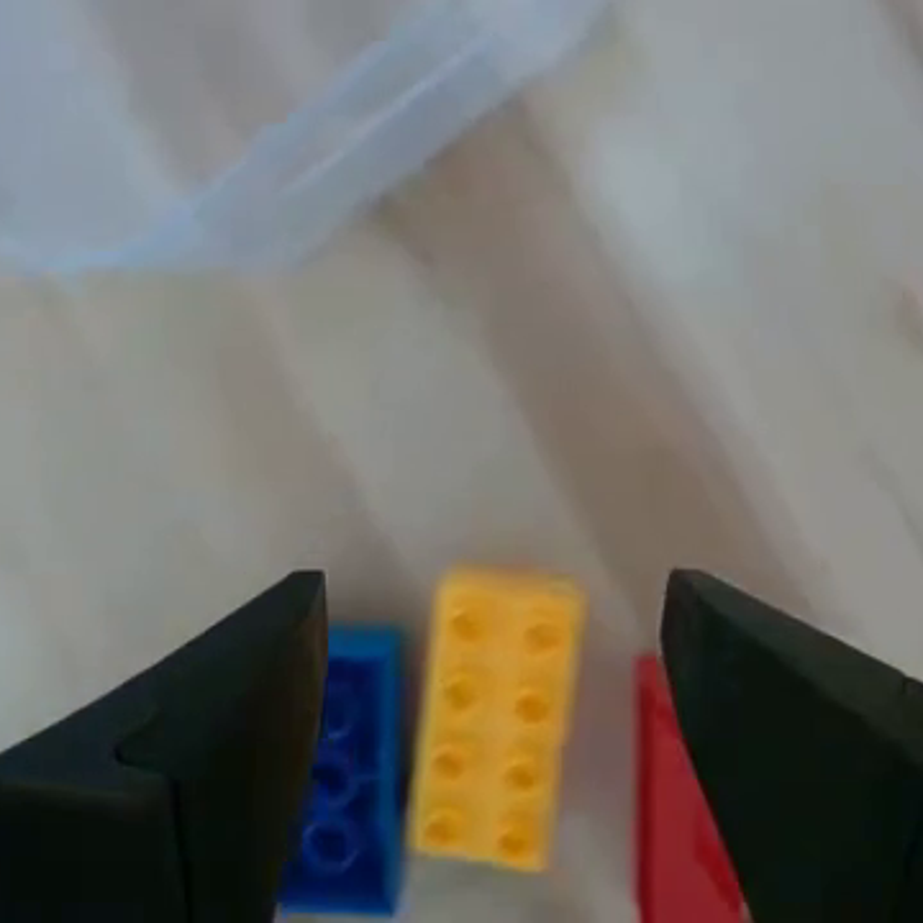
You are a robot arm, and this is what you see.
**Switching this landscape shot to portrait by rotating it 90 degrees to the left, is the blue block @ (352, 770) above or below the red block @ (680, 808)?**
below

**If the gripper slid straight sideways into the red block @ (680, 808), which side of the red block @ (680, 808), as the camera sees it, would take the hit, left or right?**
left

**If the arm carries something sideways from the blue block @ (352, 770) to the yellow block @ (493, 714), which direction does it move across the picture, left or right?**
right

